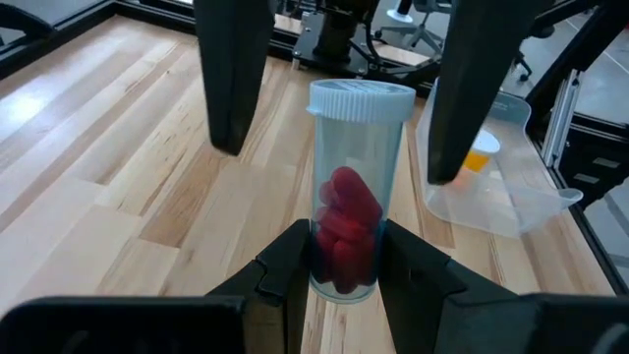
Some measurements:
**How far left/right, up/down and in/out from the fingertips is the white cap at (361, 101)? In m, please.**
0.001 to the right; 0.047 up; 0.017 back

